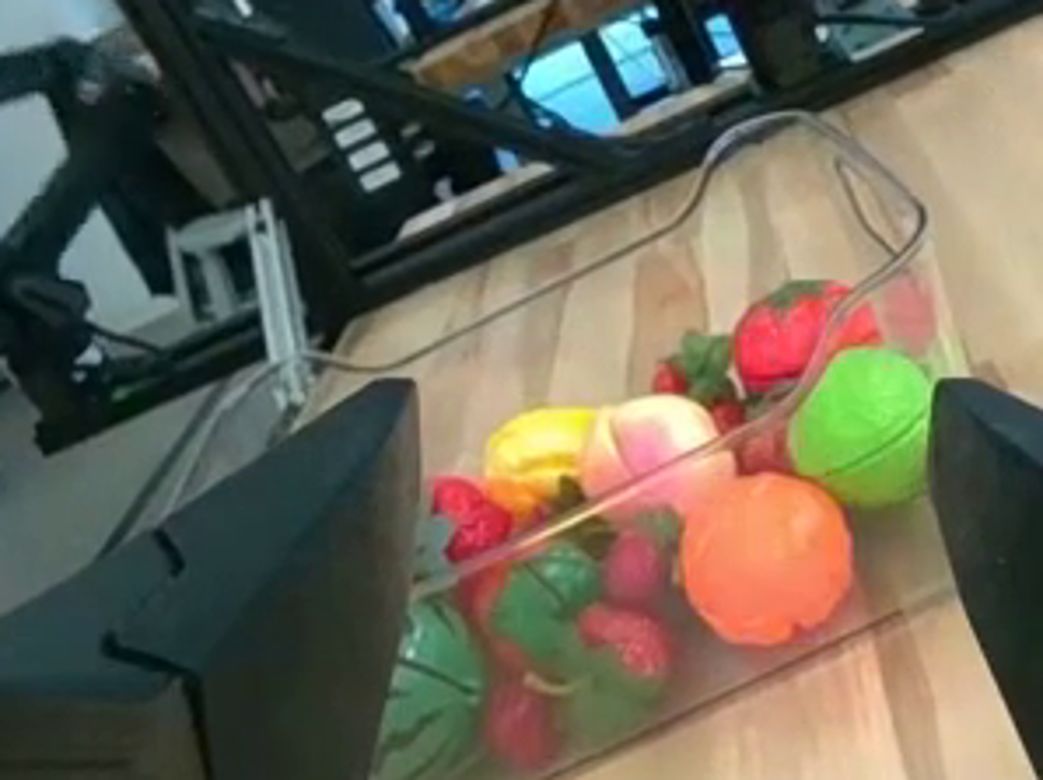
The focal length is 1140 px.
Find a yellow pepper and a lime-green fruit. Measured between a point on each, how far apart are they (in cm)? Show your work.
Yellow pepper: pixel (537, 445), depth ≈ 37.6 cm
Lime-green fruit: pixel (862, 417), depth ≈ 30.5 cm
Difference across the image ≈ 9.3 cm
Depth difference = 37.6 - 30.5 = 7.1 cm
Distance = sqrt(difference across the image^2 + depth difference^2) = sqrt(9.3^2 + 7.1^2) = 11.7 cm
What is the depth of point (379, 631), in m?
0.088
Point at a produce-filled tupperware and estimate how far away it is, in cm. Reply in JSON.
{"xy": [607, 624], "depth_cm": 31.6}
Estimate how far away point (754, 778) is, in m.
0.304
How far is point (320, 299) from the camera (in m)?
0.814
